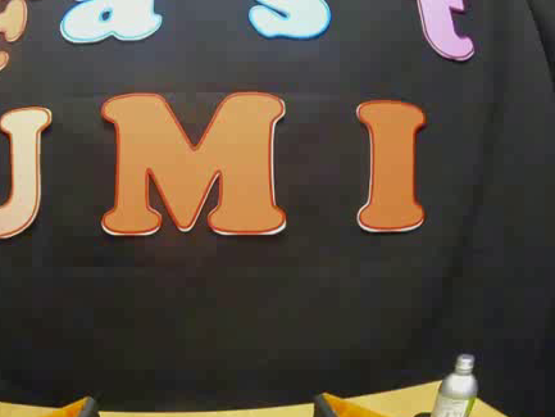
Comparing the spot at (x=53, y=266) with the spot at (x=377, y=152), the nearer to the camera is the spot at (x=53, y=266).
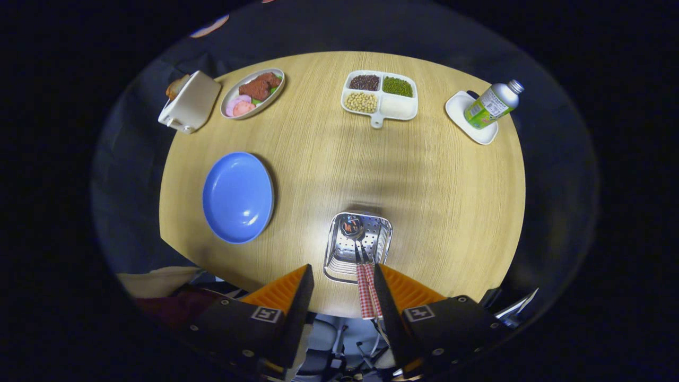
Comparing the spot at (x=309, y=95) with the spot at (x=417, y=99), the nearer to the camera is the spot at (x=417, y=99).
